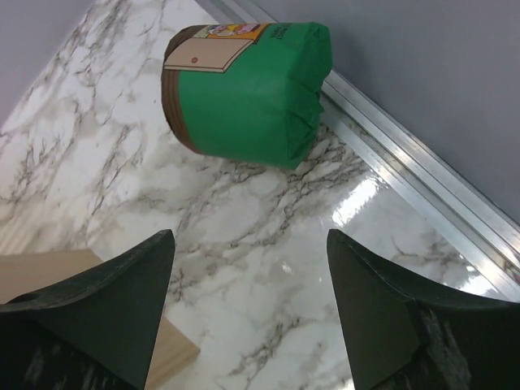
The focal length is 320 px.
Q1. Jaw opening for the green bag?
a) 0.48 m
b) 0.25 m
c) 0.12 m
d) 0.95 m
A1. c

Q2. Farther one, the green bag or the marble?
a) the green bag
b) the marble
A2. b

